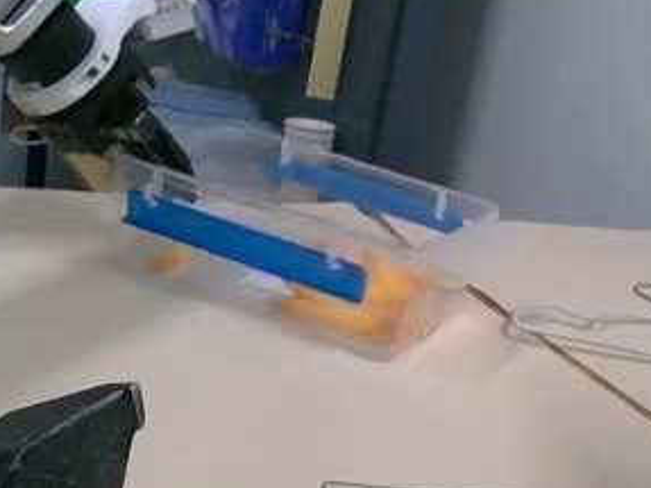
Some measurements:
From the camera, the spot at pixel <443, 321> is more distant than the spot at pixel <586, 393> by 8 centimeters.
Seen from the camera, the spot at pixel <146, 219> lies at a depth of 46 centimeters.
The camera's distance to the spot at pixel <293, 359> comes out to 44 centimeters.
